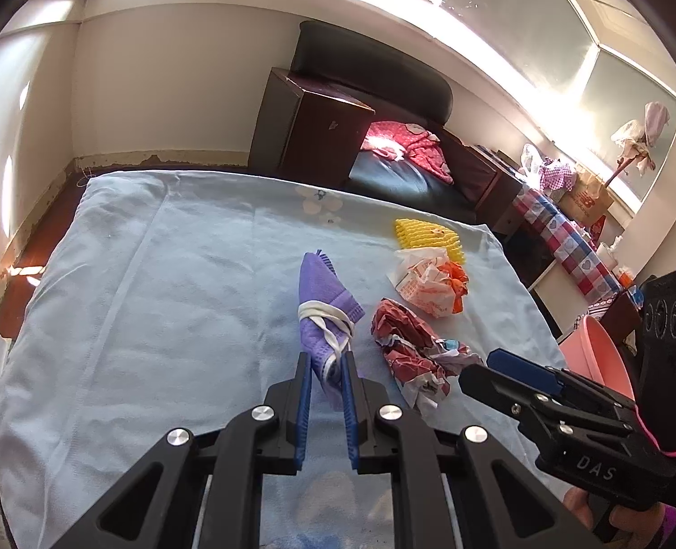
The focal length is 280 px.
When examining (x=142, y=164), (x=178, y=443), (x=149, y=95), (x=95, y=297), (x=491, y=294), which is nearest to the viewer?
(x=178, y=443)

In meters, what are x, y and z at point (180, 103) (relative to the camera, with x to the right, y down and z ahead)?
(-0.678, -0.775, 0.910)

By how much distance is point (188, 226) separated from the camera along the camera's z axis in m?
0.200

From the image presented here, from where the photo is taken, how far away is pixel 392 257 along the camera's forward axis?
0.268 meters

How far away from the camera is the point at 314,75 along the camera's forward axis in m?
0.875

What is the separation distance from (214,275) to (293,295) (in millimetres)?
58

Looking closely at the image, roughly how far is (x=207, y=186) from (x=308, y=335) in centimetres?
18.4

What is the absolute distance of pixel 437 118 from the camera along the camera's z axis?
1150 millimetres

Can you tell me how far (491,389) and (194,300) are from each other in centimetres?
18.2

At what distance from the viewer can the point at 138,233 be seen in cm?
17.4

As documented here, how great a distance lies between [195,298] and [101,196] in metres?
0.145

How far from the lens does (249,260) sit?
0.200 metres

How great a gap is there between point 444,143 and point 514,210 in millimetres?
948

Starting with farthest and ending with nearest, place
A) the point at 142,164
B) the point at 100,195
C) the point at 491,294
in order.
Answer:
the point at 142,164 > the point at 491,294 > the point at 100,195

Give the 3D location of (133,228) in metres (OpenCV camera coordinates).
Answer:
(-0.160, -0.040, 0.175)

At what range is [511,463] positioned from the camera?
0.165 feet

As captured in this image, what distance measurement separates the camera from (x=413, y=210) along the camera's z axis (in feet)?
1.041

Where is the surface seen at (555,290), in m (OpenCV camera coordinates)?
(1.240, 0.066, 1.217)

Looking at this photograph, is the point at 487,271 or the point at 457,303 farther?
the point at 487,271

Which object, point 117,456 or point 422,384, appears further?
point 422,384

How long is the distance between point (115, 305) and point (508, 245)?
229.9 centimetres

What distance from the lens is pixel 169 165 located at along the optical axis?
108.6cm

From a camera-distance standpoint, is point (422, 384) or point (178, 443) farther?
point (422, 384)
